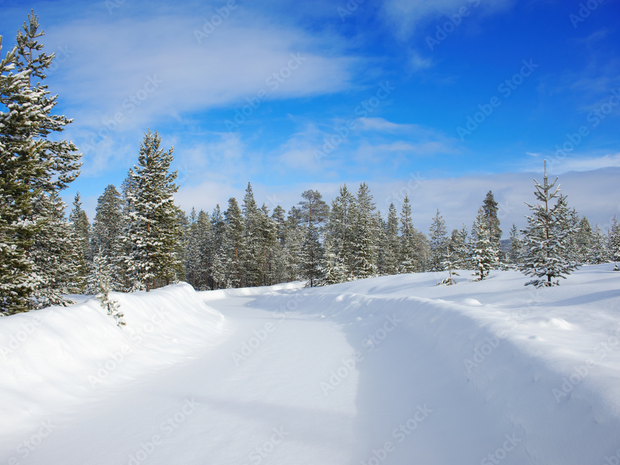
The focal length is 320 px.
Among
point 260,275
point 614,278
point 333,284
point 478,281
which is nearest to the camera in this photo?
point 614,278

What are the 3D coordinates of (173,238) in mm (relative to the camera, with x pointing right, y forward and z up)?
(-9444, 21966, -389)

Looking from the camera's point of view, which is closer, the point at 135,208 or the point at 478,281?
the point at 478,281

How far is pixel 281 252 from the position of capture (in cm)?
5942

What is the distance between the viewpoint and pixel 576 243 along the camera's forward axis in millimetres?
45077

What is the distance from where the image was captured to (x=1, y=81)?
978cm

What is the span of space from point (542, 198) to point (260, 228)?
3966cm

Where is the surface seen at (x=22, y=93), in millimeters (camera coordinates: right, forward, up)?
(-9178, 10071, 4437)

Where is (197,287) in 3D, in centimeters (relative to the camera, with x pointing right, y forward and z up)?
(-2088, 5884, -1009)

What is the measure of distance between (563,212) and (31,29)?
980 inches

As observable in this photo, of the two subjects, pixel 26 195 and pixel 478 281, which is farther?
pixel 478 281

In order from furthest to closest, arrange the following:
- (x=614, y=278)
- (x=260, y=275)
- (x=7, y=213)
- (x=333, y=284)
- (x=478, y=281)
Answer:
(x=260, y=275) > (x=333, y=284) > (x=478, y=281) > (x=614, y=278) > (x=7, y=213)

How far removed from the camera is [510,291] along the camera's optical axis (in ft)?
39.4

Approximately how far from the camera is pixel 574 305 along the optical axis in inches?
304

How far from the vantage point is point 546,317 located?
6.17 m

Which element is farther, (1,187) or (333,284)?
(333,284)

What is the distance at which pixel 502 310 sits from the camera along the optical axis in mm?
7976

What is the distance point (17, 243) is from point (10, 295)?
1.57 m

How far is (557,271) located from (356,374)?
1073 cm

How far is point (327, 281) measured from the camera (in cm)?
3535

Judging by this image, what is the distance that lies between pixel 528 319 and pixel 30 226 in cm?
1384

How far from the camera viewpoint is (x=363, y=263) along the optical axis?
3707 centimetres

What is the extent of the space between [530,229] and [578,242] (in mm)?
43727
